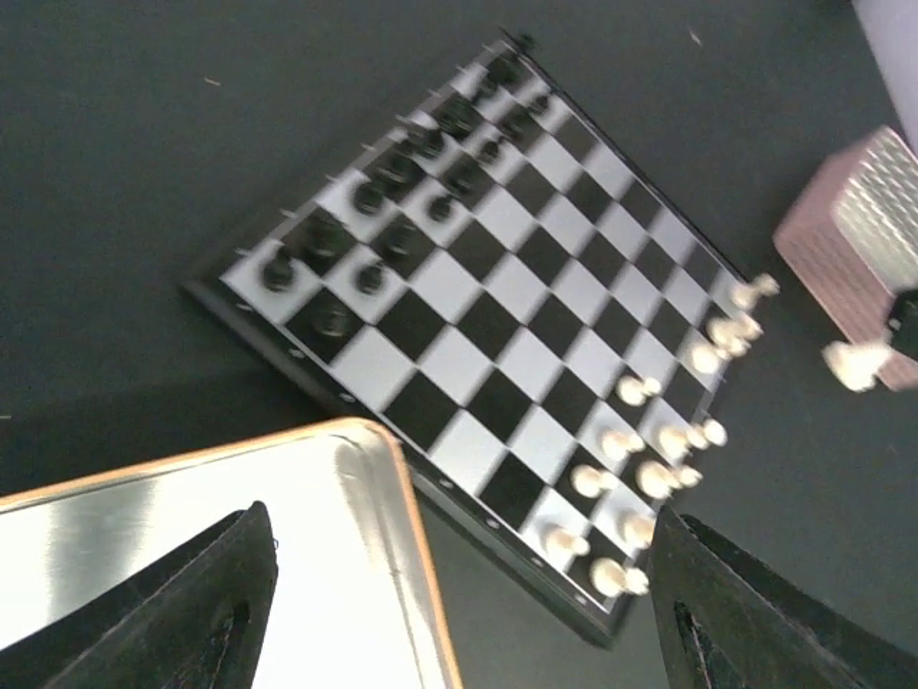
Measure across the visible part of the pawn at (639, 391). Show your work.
Actual span: about 2.5 cm
Endpoints: (617, 391), (660, 391)
Span in the image = 660 - 617 = 43 px
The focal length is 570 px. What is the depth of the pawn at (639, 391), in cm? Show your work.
Distance = focal length * actual span / span in the image = 570 * 2.5 / 43 = 33.1 cm
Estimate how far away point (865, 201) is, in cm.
54.1
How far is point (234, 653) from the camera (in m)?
0.082
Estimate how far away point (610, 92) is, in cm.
43.5
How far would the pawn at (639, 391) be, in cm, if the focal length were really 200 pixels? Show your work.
Distance = focal length * actual span / span in the image = 200 * 2.5 / 43 = 11.6 cm
